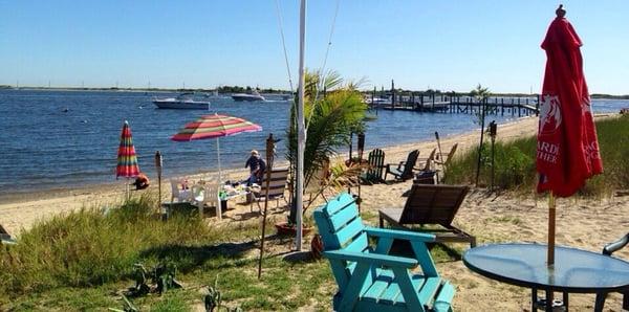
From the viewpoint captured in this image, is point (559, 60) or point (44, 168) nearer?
point (559, 60)

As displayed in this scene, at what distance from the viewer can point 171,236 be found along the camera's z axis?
22.4 feet

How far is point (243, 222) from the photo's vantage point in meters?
9.13

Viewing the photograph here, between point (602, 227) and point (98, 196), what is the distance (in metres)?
11.7

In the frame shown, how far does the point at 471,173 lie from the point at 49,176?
48.5 ft

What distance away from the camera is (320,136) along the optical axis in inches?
303

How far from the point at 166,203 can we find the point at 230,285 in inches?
207

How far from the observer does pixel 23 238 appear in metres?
6.10

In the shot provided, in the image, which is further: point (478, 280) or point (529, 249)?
point (478, 280)

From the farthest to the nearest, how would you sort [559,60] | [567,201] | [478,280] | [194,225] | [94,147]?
[94,147], [567,201], [194,225], [478,280], [559,60]

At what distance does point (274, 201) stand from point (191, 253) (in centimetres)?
516

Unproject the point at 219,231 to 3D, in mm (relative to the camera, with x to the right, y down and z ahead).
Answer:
(-1244, 997, 7566)

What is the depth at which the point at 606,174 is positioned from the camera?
1054 cm

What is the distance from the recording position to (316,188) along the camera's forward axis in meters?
11.0

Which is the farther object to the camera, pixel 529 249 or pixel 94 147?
pixel 94 147

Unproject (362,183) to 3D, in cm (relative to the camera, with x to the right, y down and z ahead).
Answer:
(111, 64, 1338)

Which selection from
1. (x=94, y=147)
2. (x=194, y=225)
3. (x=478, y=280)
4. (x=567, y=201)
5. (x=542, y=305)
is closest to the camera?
(x=542, y=305)

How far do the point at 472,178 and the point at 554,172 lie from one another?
893cm

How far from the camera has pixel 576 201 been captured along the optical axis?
9242mm

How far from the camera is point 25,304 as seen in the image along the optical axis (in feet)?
15.6

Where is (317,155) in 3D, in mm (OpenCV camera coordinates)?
(35, -7, 7777)

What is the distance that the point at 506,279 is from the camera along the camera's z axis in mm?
3193

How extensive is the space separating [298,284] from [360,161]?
3.81 m
